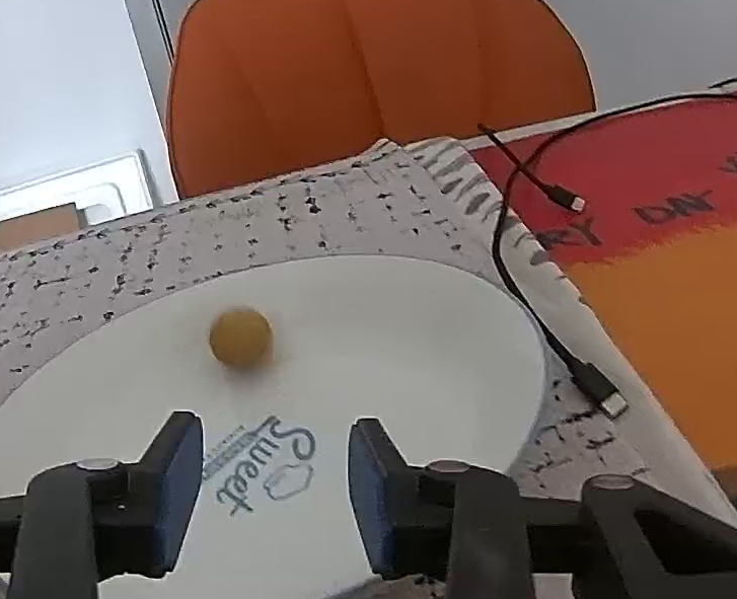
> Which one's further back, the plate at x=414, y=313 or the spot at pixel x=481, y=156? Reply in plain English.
The farther one is the spot at pixel x=481, y=156.
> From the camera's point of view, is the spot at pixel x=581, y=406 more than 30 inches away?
No
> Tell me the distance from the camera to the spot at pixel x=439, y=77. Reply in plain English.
The depth is 33.3 inches.
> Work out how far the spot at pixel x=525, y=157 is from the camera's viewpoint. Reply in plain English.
20.8 inches or so.
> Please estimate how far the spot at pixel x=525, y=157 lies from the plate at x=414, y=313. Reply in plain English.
Estimated: 10.6 inches.
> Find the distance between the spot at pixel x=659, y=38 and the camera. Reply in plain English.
Depth: 43.4 inches.
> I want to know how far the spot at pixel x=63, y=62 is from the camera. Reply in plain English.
Around 63.9 inches.
